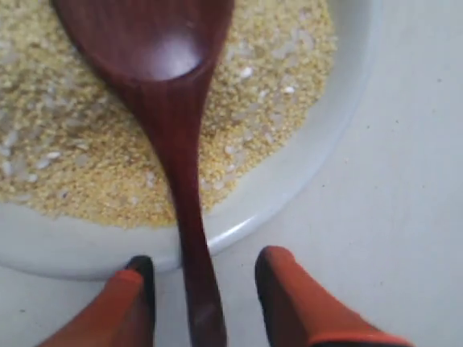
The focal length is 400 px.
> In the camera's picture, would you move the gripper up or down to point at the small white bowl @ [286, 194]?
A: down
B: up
B
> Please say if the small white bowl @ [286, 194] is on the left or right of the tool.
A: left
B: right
B
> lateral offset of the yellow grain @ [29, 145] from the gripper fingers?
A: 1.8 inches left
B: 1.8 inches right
A
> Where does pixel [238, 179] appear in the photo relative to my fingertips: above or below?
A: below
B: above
B
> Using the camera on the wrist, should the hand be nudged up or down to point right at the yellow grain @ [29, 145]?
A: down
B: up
B
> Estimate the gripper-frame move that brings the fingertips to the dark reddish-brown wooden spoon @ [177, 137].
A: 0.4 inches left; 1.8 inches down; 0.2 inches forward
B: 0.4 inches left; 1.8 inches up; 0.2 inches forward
B
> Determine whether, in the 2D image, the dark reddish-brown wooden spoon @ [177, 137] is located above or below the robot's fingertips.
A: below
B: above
B
